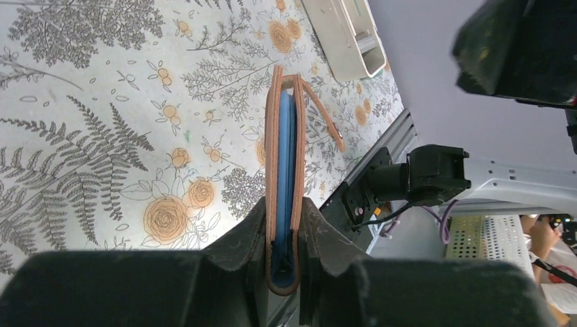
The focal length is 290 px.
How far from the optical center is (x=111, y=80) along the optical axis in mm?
238

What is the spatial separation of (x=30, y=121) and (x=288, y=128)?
0.664ft

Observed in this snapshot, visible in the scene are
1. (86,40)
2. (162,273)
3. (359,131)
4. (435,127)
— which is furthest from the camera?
(435,127)

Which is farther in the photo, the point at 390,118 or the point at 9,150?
the point at 390,118

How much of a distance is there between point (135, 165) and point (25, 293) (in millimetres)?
235

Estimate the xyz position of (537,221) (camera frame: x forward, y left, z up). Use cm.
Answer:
(136.4, -116.6, -25.7)

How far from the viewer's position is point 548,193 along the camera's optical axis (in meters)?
0.399

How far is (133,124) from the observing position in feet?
0.806

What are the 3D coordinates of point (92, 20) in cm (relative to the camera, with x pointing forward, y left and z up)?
(23.4, 16.0, 11.8)

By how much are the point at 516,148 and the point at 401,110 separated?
0.265 meters

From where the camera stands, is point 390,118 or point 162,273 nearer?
point 162,273

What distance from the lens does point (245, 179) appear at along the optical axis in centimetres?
32.7

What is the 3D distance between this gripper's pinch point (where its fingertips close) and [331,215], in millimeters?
293

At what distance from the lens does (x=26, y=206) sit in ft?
0.619

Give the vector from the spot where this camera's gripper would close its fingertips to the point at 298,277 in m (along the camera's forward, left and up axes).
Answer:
(-0.059, -0.005, -0.016)

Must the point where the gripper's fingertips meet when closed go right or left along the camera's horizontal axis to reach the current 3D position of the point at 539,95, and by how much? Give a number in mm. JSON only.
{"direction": "right", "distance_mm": 153}

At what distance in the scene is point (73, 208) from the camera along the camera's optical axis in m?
0.207

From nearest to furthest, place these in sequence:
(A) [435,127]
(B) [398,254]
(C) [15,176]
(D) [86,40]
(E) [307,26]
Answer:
1. (C) [15,176]
2. (D) [86,40]
3. (E) [307,26]
4. (B) [398,254]
5. (A) [435,127]

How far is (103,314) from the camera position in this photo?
0.029 m

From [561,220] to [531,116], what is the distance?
0.927m

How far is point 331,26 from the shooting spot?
1.493 feet

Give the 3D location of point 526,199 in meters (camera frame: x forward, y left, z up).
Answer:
(0.419, -0.342, -0.048)

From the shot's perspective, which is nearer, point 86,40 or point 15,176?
point 15,176

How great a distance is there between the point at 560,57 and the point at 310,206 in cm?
17.3

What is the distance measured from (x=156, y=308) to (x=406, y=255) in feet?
2.143

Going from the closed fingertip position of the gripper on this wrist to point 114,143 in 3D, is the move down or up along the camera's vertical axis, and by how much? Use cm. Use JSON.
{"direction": "up", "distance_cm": 3.7}

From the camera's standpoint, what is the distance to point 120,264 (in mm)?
32
